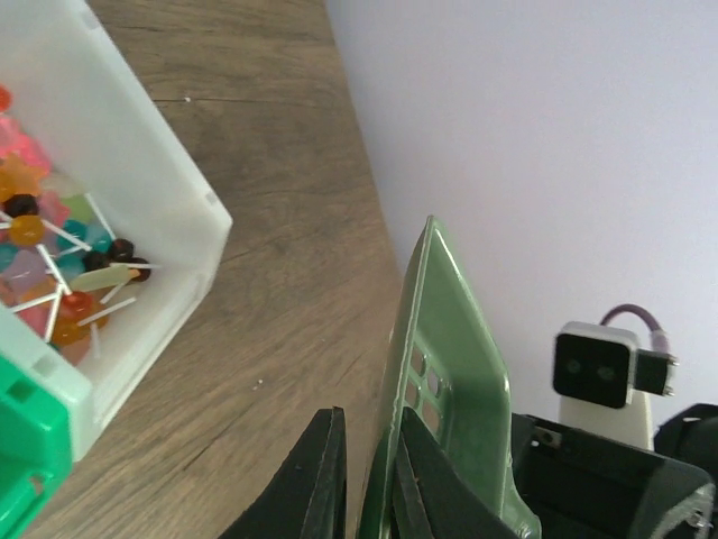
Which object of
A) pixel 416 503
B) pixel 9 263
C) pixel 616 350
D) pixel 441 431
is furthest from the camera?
pixel 616 350

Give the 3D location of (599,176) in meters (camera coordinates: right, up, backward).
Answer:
(0.297, 0.121, -0.548)

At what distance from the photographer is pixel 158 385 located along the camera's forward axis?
272mm

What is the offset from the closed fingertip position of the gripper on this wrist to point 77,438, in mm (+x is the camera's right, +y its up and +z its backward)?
(-116, -32, -80)

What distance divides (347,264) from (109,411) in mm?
330

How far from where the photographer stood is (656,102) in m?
0.502

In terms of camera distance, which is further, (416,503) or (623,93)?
(623,93)

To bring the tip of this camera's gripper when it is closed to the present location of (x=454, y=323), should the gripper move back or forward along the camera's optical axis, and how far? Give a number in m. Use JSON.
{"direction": "forward", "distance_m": 0.055}

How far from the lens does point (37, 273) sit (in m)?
0.204

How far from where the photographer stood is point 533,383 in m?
0.671

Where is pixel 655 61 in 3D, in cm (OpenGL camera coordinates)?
(33.0, 23.9, -49.1)

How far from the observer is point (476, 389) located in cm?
16.2

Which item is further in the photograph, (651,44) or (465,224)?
(465,224)

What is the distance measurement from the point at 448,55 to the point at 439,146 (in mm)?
115

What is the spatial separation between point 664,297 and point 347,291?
0.414 metres

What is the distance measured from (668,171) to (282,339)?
19.27 inches

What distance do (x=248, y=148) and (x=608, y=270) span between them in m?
0.480

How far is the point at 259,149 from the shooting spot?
1.307ft

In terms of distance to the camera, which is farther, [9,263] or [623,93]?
[623,93]

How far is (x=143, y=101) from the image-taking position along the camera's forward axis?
0.655 ft

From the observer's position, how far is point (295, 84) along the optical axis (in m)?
0.472

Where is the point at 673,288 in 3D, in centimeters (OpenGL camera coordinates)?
(39.7, -1.9, -55.6)

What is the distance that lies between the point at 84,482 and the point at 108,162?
0.543 feet

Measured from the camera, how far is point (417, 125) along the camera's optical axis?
0.613 meters

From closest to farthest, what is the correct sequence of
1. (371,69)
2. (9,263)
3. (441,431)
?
(441,431) < (9,263) < (371,69)

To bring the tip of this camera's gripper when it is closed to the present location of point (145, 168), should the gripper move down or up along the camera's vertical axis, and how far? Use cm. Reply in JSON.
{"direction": "up", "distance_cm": 8.7}

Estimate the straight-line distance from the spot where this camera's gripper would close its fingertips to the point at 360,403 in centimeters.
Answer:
40.8
